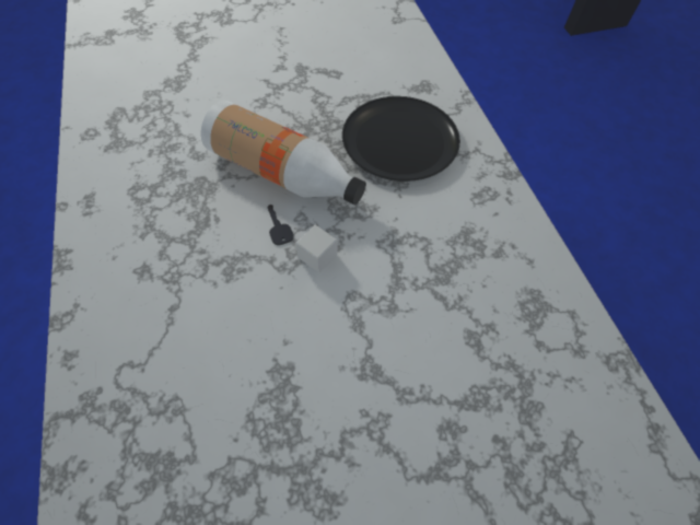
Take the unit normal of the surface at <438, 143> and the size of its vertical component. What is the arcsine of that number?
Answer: 90°
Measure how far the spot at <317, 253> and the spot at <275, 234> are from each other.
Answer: 7.4 cm
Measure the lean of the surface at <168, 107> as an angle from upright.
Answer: 90°
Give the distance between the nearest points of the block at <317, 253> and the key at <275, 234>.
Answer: 2.1 cm
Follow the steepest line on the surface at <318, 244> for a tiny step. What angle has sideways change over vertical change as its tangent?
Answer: 90°
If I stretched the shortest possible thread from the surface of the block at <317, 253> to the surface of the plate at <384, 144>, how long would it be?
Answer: 11.3 cm
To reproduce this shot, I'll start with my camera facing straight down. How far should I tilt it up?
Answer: 31°
